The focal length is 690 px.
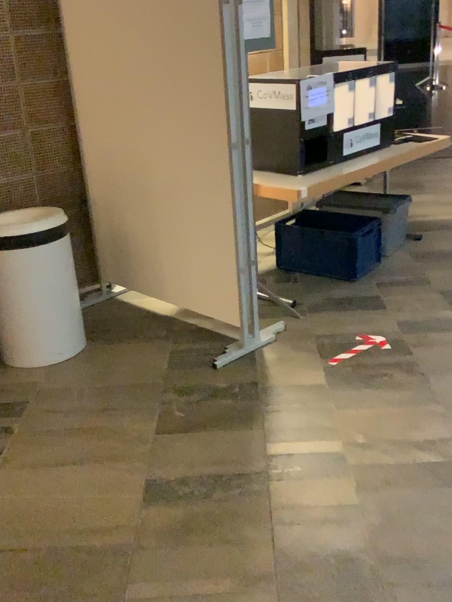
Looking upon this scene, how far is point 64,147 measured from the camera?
4065mm

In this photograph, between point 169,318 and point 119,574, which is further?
point 169,318

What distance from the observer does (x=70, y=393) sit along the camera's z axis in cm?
326

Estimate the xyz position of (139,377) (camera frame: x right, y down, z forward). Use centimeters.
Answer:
(-42, 37, 336)

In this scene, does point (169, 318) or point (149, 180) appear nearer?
point (149, 180)

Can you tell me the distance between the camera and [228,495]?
248cm

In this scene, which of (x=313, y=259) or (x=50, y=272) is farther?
(x=313, y=259)

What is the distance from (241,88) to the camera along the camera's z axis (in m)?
3.16

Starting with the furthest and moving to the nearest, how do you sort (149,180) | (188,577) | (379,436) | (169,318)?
(169,318) → (149,180) → (379,436) → (188,577)

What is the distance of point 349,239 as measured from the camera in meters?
4.47

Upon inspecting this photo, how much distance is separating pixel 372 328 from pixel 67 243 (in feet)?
5.40

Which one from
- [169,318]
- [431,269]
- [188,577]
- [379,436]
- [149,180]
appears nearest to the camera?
[188,577]

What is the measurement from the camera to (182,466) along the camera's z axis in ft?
8.74

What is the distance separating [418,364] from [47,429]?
5.59 ft

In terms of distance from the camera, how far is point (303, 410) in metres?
2.97

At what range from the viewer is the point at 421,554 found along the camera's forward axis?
2.15m

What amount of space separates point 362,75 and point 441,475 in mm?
2644

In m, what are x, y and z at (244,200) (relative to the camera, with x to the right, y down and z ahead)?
(0.09, -0.48, 3.29)

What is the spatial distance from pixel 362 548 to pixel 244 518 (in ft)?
1.32

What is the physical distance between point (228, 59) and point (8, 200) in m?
1.58

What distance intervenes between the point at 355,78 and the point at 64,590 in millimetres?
3286

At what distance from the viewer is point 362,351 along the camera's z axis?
11.2ft

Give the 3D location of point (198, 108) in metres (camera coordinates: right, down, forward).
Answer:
(-0.13, -0.89, 3.19)
